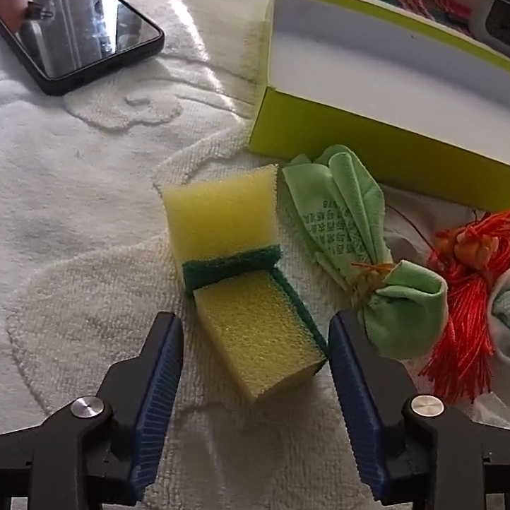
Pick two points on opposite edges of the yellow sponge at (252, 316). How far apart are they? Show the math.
Actual size ≈ 6.1 cm
Edges: (216, 181), (273, 391)
Size in the image = sqrt((273 - 216)^2 + (391 - 181)^2) = 218 px
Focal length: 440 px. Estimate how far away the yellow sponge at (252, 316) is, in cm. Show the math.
Distance from the camera = focal length * actual size / size in the image = 440 * 6.1 / 218 = 12.3 cm
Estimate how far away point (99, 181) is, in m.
0.171
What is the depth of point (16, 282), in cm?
13.4
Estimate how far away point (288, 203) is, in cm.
18.8
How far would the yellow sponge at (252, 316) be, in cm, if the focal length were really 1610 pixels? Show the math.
Distance from the camera = focal length * actual size / size in the image = 1610 * 6.1 / 218 = 45.1 cm
